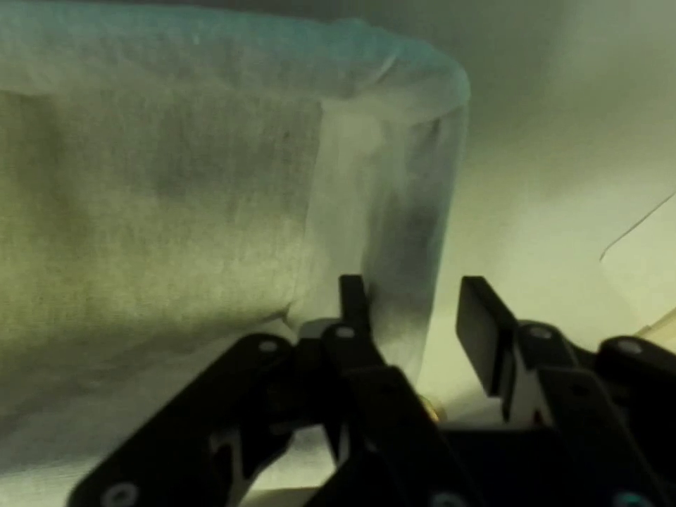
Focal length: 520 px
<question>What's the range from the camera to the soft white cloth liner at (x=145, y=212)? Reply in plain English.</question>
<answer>0.173 m, roughly.</answer>
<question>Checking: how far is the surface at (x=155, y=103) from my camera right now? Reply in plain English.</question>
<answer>About 0.159 m.</answer>
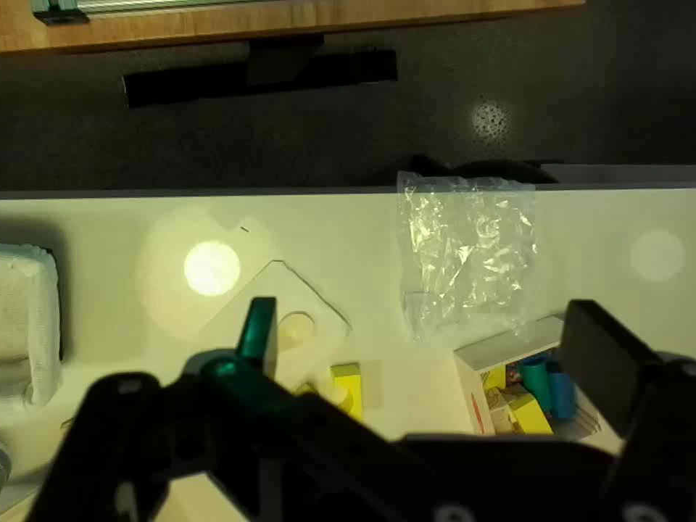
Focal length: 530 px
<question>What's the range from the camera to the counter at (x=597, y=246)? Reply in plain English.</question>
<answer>0.636 m, roughly.</answer>
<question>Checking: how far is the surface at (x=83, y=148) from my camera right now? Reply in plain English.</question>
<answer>About 1.253 m.</answer>
